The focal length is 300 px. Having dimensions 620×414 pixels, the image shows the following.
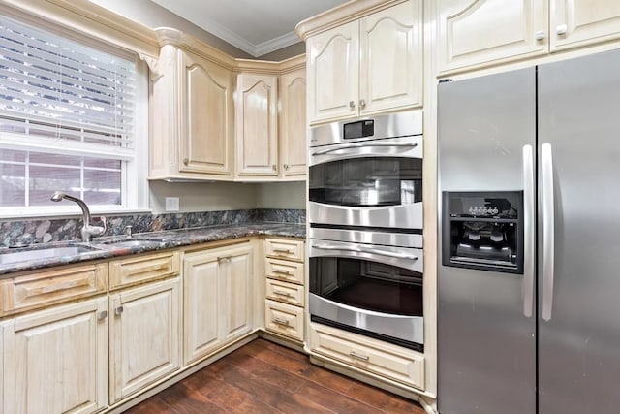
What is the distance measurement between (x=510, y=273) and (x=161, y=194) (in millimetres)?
2395

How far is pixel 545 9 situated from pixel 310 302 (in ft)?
6.67

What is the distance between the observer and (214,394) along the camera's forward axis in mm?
1820

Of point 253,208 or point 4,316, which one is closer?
point 4,316

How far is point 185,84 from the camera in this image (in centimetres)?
219

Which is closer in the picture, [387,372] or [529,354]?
[529,354]

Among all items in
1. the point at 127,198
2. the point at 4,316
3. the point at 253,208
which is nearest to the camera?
the point at 4,316

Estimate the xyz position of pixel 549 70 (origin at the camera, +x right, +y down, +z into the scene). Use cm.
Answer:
(105, -60, 130)

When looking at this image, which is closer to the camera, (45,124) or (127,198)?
(45,124)

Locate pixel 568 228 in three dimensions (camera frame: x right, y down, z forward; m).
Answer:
(1.10, 0.09, 1.26)

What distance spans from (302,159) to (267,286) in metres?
1.11

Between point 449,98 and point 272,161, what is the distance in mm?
1553

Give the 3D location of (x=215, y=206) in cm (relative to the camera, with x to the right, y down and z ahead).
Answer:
(-90, -1, 281)

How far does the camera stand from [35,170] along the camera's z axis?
1.82m

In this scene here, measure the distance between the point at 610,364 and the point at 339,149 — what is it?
1.60 metres

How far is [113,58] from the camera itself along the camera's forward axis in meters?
2.14

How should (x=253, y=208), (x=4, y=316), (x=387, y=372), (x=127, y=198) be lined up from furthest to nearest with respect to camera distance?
(x=253, y=208) > (x=127, y=198) > (x=387, y=372) > (x=4, y=316)

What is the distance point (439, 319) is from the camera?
1.58 m

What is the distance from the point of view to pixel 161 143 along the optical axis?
2.22m

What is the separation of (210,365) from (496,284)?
6.30 ft

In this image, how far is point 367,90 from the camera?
6.05 feet

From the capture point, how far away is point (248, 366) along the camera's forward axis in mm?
2119

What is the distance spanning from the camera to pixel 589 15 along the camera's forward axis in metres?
1.26
